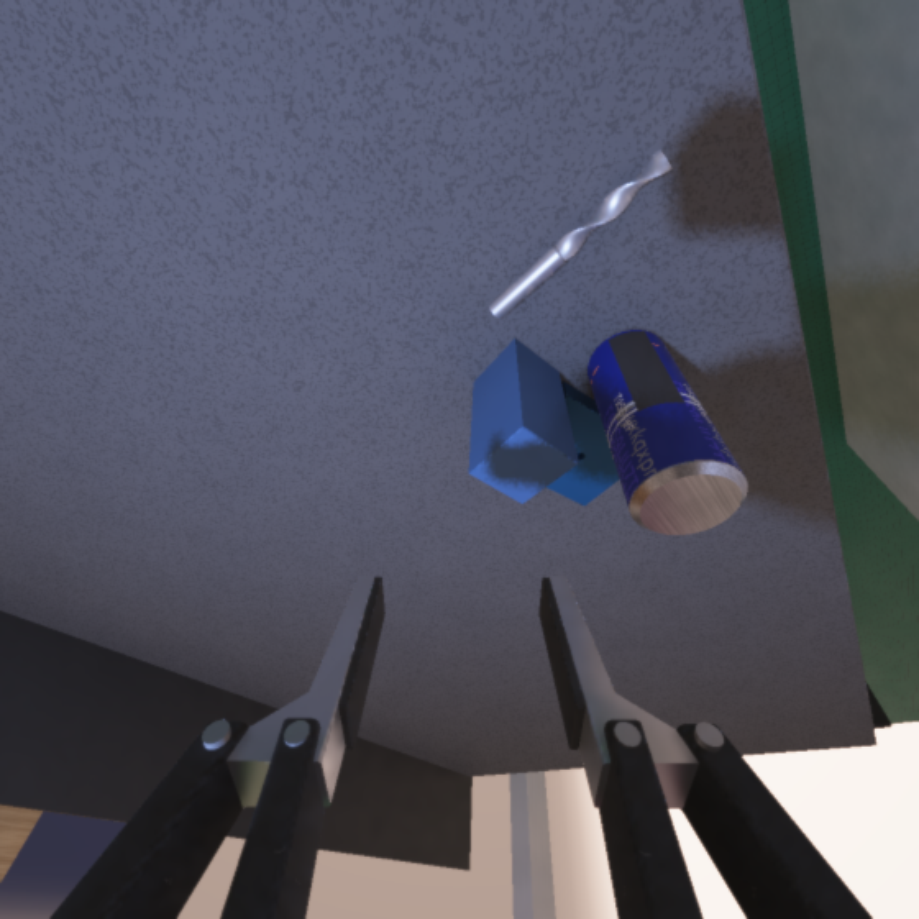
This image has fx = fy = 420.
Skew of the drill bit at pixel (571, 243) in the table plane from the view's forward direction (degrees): 41
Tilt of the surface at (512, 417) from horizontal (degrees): 90
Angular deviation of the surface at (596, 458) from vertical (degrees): 90
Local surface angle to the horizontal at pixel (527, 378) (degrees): 90
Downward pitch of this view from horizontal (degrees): 46
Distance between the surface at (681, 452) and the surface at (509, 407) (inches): 4
